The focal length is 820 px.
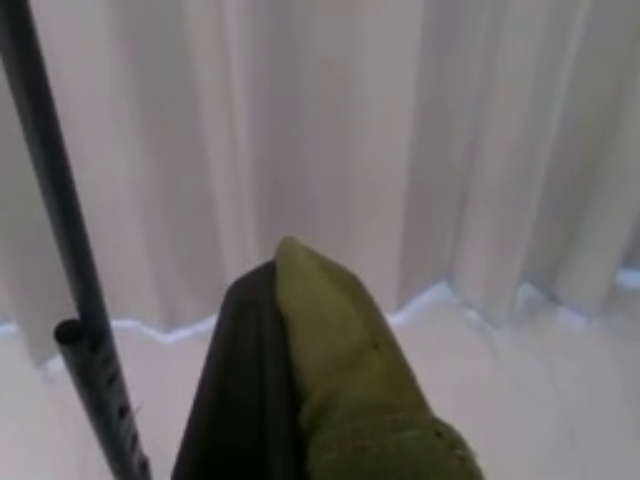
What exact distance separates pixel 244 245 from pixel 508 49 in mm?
490

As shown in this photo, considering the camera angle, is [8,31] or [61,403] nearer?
[8,31]

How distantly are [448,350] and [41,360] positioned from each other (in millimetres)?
723

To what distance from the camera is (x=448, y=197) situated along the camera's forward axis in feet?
4.43

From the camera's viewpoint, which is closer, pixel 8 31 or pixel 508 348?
pixel 8 31

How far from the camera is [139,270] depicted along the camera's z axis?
1.36 metres

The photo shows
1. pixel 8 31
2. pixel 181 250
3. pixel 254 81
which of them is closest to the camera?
pixel 8 31

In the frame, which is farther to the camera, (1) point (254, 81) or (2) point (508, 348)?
(2) point (508, 348)

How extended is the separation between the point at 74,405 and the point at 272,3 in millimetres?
734

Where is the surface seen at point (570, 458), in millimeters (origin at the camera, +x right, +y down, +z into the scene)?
(400, 354, 1339)

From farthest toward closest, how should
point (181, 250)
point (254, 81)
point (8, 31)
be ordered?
1. point (181, 250)
2. point (254, 81)
3. point (8, 31)

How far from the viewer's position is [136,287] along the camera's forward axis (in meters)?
1.39

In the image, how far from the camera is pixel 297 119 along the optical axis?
120.2cm

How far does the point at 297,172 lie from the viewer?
126.9 centimetres

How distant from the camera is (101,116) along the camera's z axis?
1.15 meters

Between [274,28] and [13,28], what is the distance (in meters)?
0.72

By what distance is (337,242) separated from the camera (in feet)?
4.55

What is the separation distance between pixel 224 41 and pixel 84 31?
7.27 inches

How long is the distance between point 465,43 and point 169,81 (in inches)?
15.90

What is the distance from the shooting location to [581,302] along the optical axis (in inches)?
59.56

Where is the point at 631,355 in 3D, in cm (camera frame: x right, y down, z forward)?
(53.9, 20.6, 148.5)

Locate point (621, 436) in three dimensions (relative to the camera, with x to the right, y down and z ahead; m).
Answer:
(0.488, 0.323, 1.373)

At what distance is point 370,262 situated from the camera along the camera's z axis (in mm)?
1408
